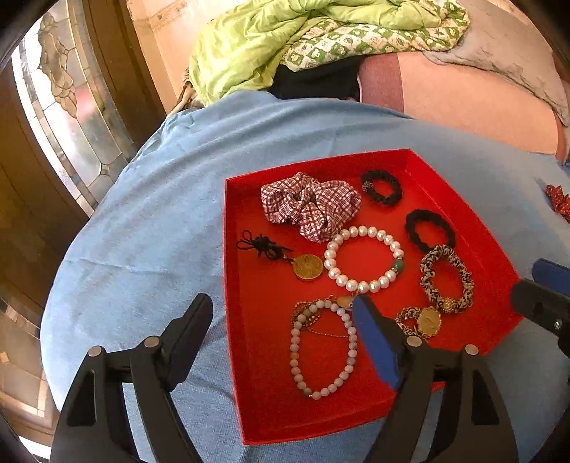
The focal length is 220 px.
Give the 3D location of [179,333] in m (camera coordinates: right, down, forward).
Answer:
(-0.041, 0.037, 0.073)

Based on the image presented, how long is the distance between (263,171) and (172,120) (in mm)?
473

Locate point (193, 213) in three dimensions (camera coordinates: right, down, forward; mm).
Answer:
(-110, -31, 250)

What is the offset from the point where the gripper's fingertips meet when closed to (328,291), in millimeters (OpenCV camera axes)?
(35, 7, 34)

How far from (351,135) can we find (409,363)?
0.359 m

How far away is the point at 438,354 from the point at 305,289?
4.60 inches

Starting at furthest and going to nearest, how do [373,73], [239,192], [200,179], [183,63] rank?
[183,63], [373,73], [200,179], [239,192]

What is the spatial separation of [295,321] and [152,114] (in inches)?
41.45

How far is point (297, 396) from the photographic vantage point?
0.385 ft

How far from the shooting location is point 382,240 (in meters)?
0.184

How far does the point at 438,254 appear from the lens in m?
0.149

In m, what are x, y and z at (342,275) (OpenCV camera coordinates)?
(0.045, 0.029, 0.163)

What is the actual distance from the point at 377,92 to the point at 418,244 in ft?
1.498

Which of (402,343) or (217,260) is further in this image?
(217,260)

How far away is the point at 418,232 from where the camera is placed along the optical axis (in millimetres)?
188

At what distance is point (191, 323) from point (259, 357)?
0.078 meters

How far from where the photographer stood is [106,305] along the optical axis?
7.04 inches

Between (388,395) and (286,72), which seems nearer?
(388,395)

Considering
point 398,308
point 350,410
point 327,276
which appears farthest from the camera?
point 327,276

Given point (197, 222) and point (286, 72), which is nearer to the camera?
point (197, 222)

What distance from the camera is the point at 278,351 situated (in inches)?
5.50

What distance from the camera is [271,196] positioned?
201 millimetres

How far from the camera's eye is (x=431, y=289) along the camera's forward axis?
0.453 ft

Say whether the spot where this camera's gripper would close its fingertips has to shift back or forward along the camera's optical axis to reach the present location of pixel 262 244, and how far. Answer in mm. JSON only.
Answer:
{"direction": "forward", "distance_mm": 54}

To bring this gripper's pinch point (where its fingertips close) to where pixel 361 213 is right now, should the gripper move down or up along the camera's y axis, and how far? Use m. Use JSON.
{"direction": "up", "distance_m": 0.060}

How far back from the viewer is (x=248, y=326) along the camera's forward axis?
0.154m

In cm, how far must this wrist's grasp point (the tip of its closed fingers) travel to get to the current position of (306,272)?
4.8
